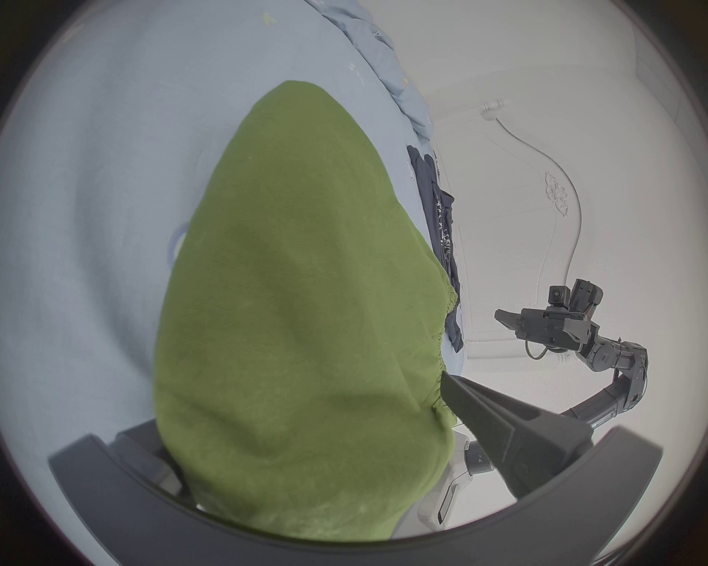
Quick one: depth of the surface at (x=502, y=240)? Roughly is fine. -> Depth: 27 inches.
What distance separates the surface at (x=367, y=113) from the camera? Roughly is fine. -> The camera is 9 inches from the surface at (x=367, y=113).
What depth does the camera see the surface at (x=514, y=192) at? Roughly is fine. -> It's 26 inches away.
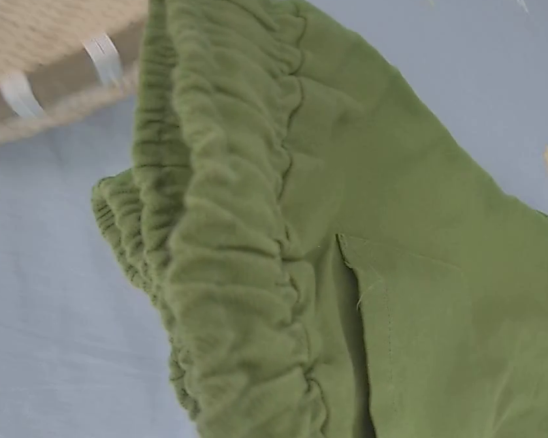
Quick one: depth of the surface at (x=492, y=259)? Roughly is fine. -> Depth: 9 inches.
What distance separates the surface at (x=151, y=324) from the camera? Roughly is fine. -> The camera is 6 inches from the surface at (x=151, y=324).
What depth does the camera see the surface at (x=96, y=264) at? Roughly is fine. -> It's 6 inches away.
